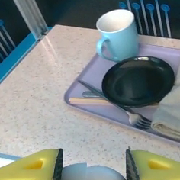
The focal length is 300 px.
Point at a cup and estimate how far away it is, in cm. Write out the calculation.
Location: (117, 34)
Edges: (117, 9), (117, 61)
Size in the image = 61 − 9 = 52 px
Actual size ≈ 11.7 cm
Depth = focal length × actual size ÷ size in the image = 300 × 11.7 ÷ 52 = 67.5 cm
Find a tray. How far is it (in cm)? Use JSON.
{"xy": [75, 94], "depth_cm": 66.4}
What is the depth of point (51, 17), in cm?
92.2
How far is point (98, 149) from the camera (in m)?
0.548
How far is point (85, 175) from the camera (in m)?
0.085
